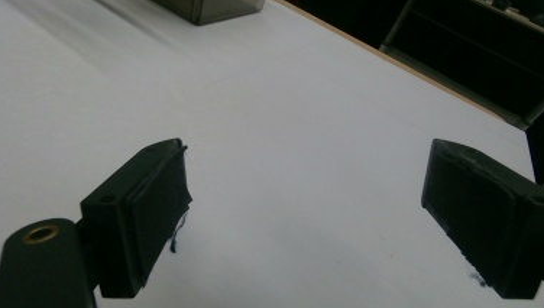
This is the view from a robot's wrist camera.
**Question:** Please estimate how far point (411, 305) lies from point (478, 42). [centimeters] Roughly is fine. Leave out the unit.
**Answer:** 162

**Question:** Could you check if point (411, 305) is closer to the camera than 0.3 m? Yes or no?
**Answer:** yes

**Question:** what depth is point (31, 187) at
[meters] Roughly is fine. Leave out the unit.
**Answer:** 0.15

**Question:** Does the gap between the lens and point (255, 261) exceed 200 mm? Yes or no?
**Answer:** no

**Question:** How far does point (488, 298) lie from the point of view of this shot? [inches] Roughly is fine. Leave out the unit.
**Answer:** 7

